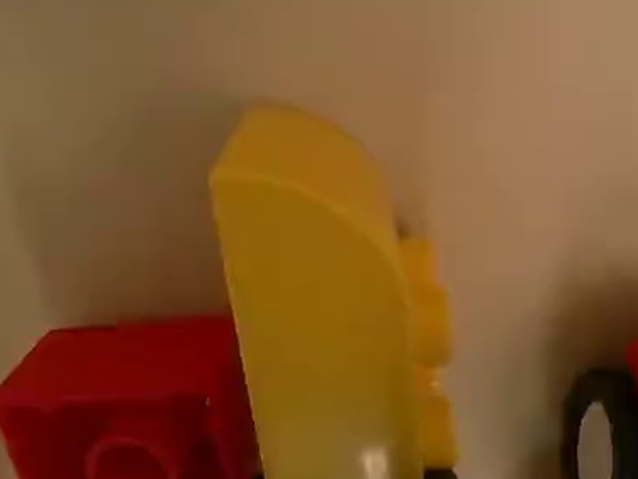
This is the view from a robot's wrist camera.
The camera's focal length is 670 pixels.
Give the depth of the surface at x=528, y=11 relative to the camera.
Measured from the camera, the surface at x=528, y=11 is 8.7 centimetres away.
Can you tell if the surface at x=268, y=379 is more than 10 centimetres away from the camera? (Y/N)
N
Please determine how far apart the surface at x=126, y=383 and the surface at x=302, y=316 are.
The actual distance between the surface at x=126, y=383 and the surface at x=302, y=316 is close to 3.0 centimetres.
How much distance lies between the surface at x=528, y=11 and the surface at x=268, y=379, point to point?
The surface at x=268, y=379 lies at a distance from the surface at x=528, y=11 of about 5.8 centimetres.
